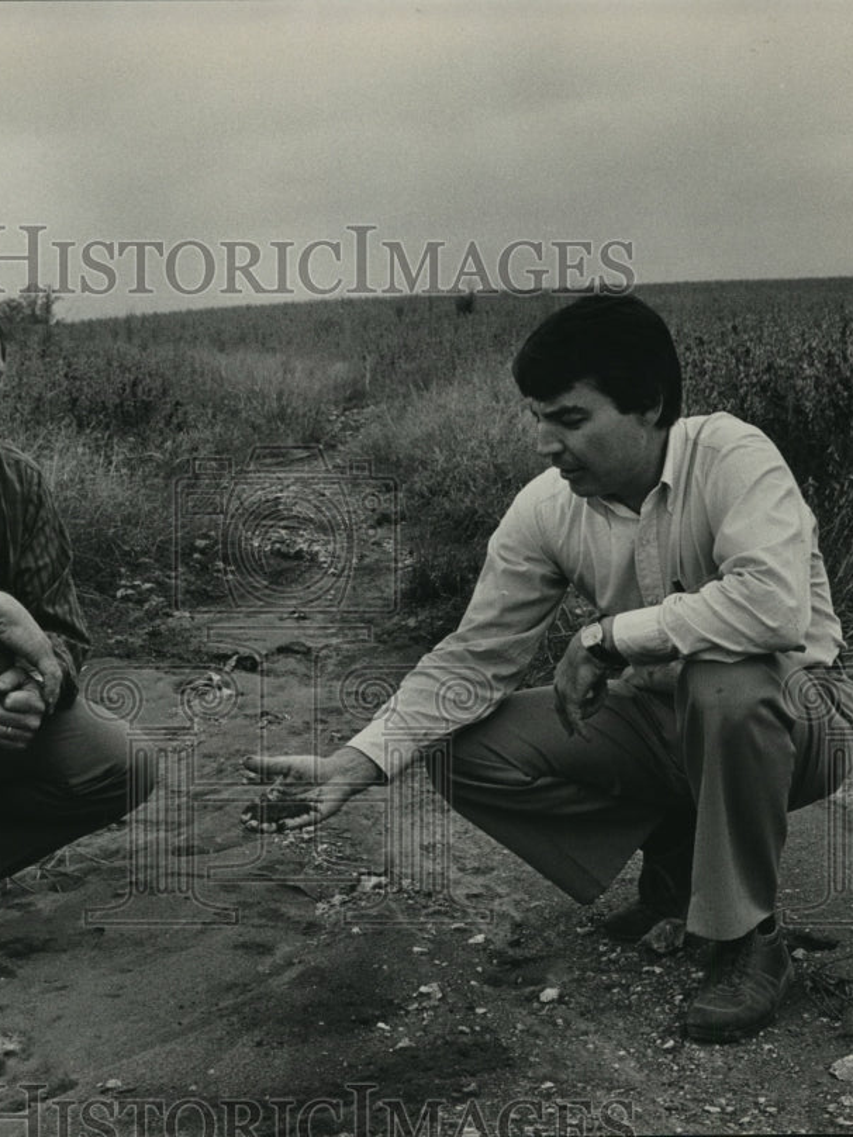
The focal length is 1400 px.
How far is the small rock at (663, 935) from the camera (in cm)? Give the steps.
Endpoints: (641, 939), (685, 938)
Physical size: about 10.0 cm
Apparent size = sqrt((685 - 641)^2 + (939 - 938)^2) = 44 px
Depth = focal length * physical size / apparent size = 1400 * 10.0 / 44 = 318.2 cm
